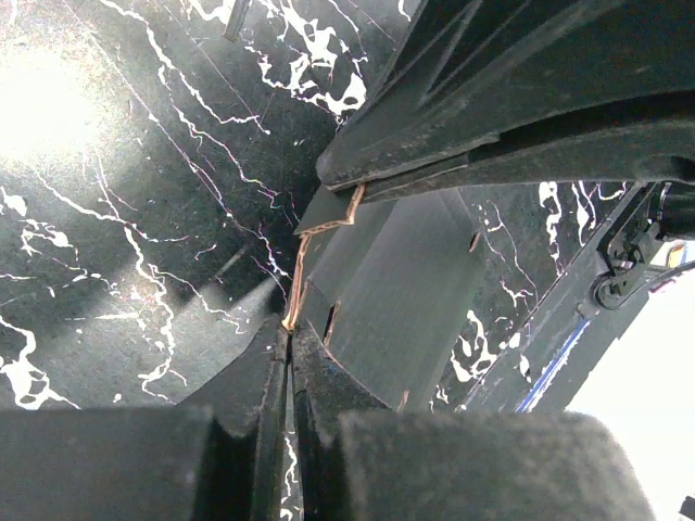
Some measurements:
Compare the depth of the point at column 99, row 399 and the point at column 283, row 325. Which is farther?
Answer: The point at column 99, row 399.
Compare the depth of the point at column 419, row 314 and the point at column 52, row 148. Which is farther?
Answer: The point at column 419, row 314.
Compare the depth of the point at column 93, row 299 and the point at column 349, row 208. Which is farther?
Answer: The point at column 93, row 299.
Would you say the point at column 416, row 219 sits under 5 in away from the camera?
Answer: No.
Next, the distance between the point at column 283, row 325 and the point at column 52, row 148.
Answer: 5.4 in.
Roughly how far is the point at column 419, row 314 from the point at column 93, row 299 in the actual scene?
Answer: 8.2 in.
